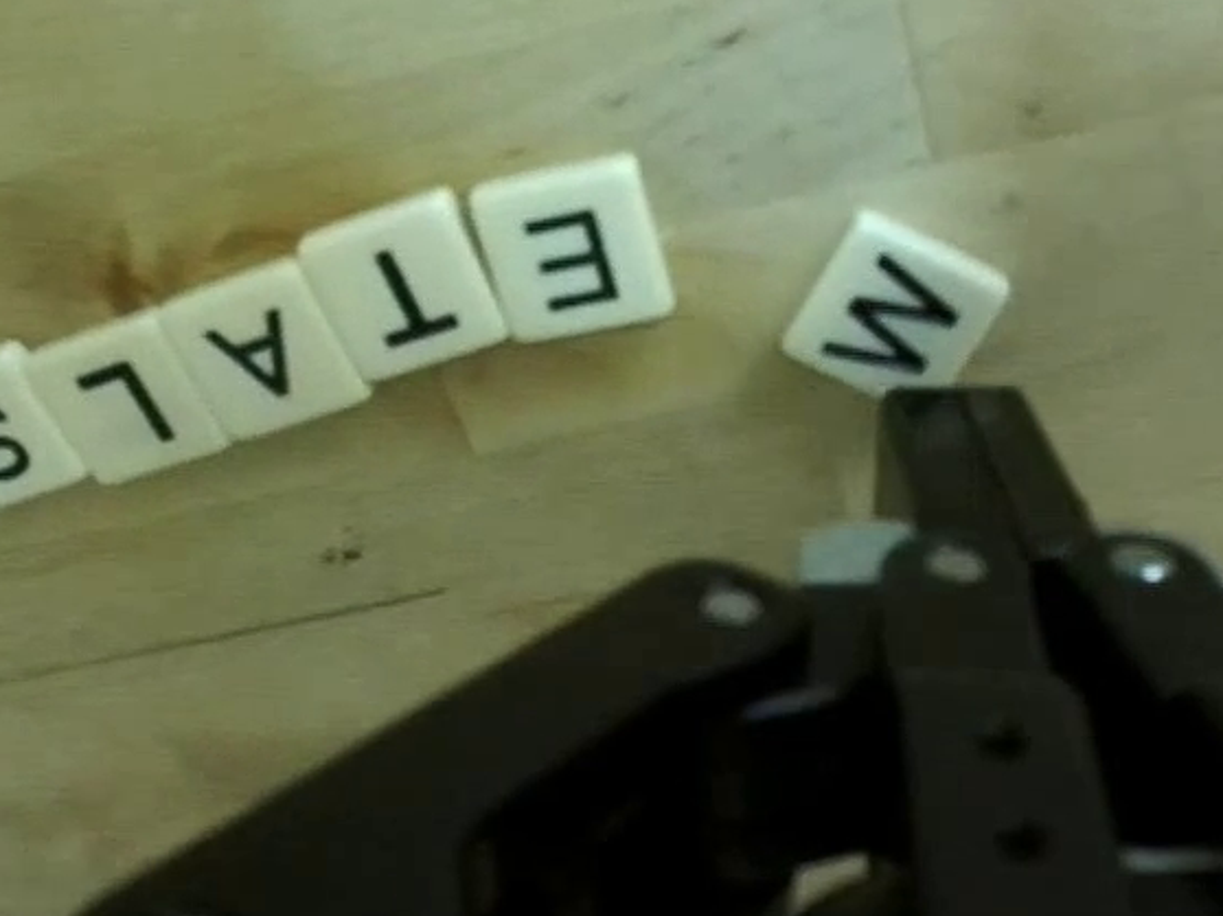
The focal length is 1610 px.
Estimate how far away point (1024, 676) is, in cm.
10.5
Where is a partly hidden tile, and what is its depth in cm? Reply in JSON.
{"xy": [899, 307], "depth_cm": 17.9}
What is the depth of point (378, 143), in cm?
17.5
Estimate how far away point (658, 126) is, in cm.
17.1
